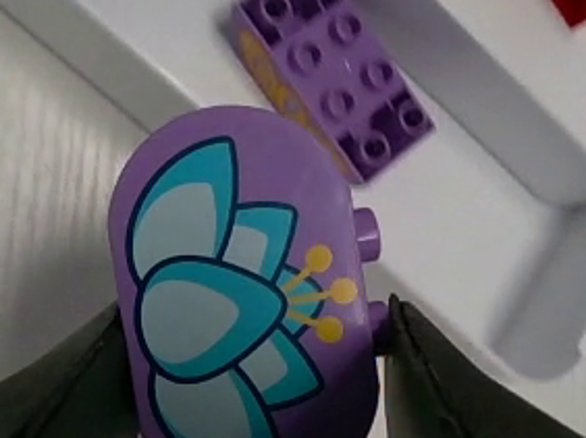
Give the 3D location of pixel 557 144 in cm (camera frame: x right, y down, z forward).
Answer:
(8.1, -2.3, 24.7)

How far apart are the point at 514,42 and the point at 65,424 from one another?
0.228 metres

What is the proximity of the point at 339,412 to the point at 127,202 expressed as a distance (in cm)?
4.6

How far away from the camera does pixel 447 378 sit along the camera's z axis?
105 millimetres

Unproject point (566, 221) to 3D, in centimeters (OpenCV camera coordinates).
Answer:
(9.4, 0.1, 27.8)

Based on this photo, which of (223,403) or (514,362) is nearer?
(223,403)

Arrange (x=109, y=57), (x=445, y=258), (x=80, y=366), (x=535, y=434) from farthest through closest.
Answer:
(x=445, y=258) > (x=109, y=57) > (x=80, y=366) > (x=535, y=434)

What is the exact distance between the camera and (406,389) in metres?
0.116

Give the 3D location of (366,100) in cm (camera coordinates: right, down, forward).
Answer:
(2.1, -3.4, 23.6)

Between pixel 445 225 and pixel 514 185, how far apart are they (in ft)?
0.102

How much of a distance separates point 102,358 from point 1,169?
0.119m

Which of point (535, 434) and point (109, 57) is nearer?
point (535, 434)

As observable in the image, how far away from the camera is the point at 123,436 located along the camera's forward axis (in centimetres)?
12.7

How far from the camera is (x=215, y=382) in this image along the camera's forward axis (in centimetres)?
12.4

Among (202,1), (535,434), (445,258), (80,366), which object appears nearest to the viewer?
(535,434)

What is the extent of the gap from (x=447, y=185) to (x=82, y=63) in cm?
12.1

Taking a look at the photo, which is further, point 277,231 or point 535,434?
point 277,231

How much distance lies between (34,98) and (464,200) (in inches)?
5.40

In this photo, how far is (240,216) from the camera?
12.4 cm

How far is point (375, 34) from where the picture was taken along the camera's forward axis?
10.12 inches

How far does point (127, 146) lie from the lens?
231 mm

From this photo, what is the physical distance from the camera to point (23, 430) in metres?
0.087

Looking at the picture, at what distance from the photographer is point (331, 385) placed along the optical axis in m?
0.126
